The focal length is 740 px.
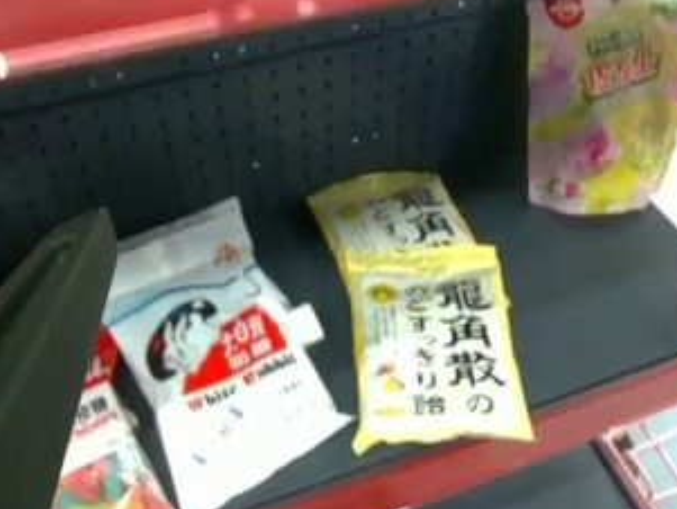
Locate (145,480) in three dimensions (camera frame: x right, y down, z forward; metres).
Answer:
(-0.134, 0.157, 0.506)

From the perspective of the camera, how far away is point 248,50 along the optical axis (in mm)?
594

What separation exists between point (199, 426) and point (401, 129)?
34.3 centimetres

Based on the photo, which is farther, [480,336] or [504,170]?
[504,170]

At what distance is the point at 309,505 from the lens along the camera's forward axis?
20.36 inches

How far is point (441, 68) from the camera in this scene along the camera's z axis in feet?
2.215

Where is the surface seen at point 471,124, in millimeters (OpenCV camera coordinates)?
(131, -127, 733)

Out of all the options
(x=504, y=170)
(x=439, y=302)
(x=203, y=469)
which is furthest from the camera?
(x=504, y=170)

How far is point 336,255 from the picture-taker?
2.161 ft

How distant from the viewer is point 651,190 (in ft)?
2.303

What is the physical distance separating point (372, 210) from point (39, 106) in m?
0.296

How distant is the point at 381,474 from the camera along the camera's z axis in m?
0.529

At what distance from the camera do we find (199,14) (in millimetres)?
228

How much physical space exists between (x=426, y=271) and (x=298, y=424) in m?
0.181

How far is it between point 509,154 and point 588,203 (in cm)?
11.0

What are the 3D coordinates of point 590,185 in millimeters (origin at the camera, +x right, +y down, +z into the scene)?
(234, -63, 686)

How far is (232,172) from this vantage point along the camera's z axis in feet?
2.193

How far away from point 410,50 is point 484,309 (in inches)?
9.30

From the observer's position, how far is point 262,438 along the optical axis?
0.526 meters

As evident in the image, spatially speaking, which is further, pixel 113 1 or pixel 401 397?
pixel 401 397

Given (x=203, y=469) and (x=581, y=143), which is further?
(x=581, y=143)

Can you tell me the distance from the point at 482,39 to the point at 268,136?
0.696 feet

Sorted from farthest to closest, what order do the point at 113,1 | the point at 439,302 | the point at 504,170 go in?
the point at 504,170 > the point at 439,302 > the point at 113,1
